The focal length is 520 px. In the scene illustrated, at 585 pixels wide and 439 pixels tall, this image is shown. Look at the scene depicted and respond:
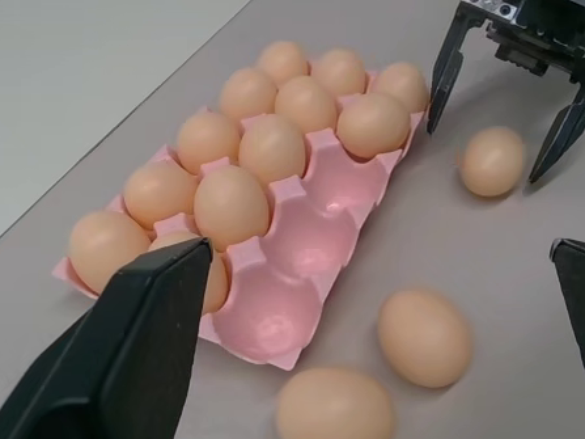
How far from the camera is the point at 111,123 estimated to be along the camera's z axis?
39.1 cm

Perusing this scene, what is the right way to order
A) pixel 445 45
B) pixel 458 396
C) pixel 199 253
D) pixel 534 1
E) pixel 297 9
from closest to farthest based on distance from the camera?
pixel 199 253 < pixel 458 396 < pixel 534 1 < pixel 445 45 < pixel 297 9

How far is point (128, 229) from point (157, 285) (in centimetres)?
19.4

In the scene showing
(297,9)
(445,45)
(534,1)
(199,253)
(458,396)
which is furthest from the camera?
(297,9)

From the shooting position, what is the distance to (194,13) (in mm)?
508

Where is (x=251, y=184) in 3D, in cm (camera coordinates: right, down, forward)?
(-2.0, -1.8, 27.1)

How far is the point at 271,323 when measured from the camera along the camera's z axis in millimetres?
251

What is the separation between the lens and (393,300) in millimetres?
230

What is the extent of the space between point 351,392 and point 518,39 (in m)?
0.23

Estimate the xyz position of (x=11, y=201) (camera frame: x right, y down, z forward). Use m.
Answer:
(-0.178, -0.011, 0.340)

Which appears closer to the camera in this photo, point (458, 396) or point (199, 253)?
point (199, 253)

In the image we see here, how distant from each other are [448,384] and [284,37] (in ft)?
1.13

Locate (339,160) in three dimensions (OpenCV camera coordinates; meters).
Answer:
(0.028, -0.034, 0.301)

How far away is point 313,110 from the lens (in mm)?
313

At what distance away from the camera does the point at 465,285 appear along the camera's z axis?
0.26 m

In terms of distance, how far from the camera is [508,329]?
0.24 meters

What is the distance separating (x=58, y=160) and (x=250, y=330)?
0.671ft

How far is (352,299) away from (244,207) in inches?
2.83

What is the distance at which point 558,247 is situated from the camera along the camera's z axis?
98 millimetres

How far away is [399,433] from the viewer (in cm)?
21.2

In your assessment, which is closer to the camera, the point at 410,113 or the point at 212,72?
the point at 410,113

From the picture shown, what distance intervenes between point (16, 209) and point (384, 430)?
0.865 ft

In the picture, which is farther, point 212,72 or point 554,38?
point 212,72
